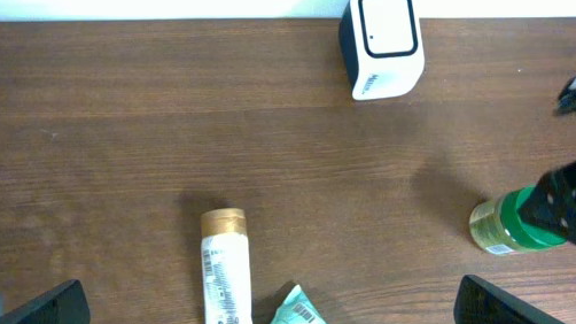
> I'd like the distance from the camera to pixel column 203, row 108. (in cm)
47.3 centimeters
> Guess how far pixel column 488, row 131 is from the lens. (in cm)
53.0 centimeters
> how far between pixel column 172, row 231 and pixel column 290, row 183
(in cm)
14.9 centimeters
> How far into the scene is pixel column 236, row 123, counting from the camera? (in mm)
473 millimeters
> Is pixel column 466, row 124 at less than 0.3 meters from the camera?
Nope
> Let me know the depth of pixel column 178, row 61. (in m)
0.491 meters
